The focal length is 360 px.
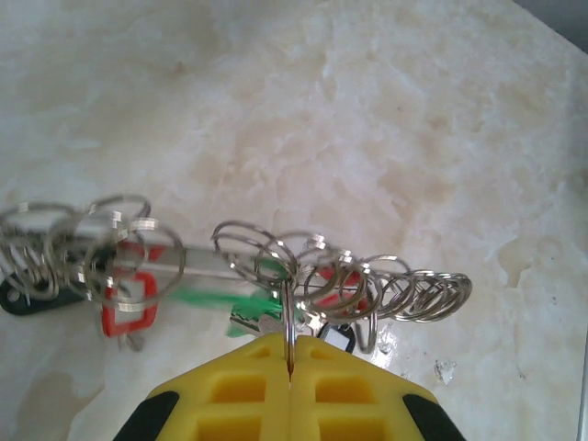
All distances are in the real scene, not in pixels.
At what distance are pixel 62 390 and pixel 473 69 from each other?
42.0 centimetres

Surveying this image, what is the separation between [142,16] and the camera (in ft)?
0.86

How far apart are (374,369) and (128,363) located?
14.6 centimetres

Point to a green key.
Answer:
(207, 297)

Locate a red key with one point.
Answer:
(129, 312)

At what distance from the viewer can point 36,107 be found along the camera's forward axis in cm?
21.2

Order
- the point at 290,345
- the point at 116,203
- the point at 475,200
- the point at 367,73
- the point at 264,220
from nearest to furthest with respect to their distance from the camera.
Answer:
the point at 290,345, the point at 116,203, the point at 264,220, the point at 475,200, the point at 367,73

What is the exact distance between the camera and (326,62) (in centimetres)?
30.0

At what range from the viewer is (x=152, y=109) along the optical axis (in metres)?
0.23

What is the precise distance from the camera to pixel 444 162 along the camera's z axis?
295mm

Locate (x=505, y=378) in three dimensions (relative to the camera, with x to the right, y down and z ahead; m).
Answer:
(0.143, 0.102, 0.234)

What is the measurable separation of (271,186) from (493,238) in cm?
17.9

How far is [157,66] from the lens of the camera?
249 millimetres

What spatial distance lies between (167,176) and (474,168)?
0.25m

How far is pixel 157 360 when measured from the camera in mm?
181

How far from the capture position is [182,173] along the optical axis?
22.4 cm

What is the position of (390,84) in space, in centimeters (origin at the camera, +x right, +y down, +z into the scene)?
(8.9, -12.0, 31.2)

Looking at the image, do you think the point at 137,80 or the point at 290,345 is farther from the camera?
the point at 137,80

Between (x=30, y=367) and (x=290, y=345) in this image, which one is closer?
(x=290, y=345)

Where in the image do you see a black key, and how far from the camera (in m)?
(23, 299), 0.169 m
